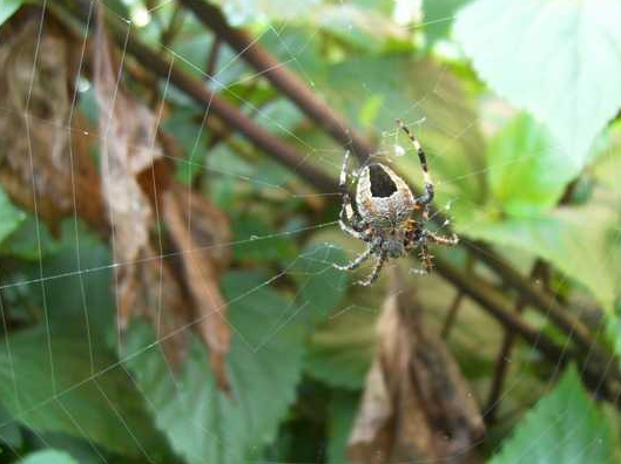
Operator: Who is nearer to the camera, the withered leaf @ (136, 219) or point (353, 18)?
Robot: Pretty sure it's the withered leaf @ (136, 219).
Operator: Estimate how far the withered leaf @ (136, 219) lies from the dried brown leaf @ (413, 414) in the physical scene.
Robot: Roughly 0.07m in a straight line.
Operator: Please determine how far apart point (21, 60) and point (353, 18) are.
Robot: It's about 0.09m.
Operator: How far off is the dried brown leaf @ (413, 414) from whoever took this picture?
Robot: Estimated at 0.26m.
Operator: Straight-line distance, point (168, 277) to point (116, 454)?
Robot: Roughly 0.04m.
Operator: How far is point (116, 454) from me, looking through this camera?
Robot: About 0.24m.
